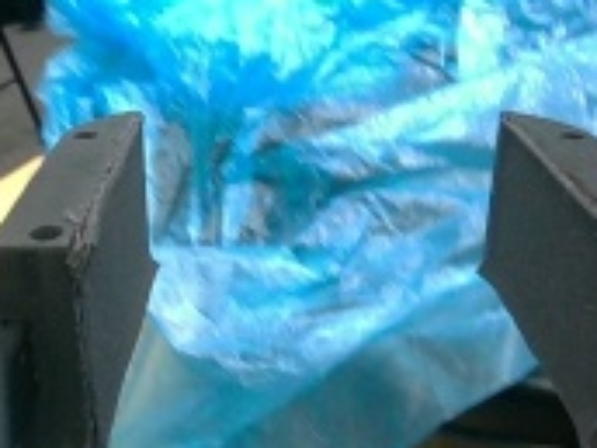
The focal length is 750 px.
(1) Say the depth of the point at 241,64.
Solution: About 15.6 cm from the camera.
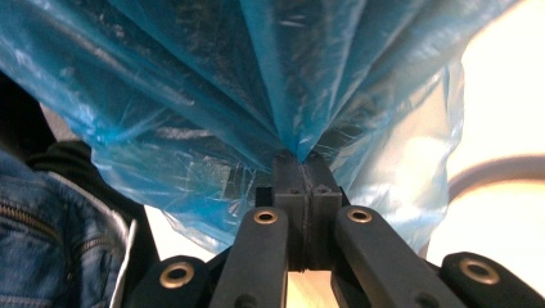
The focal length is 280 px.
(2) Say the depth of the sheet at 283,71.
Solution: About 11.7 cm from the camera.
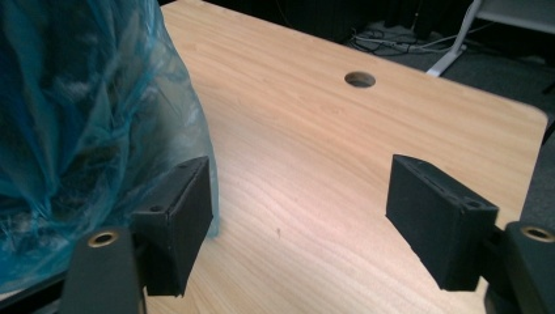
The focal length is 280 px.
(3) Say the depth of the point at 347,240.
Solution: About 27.4 cm from the camera.
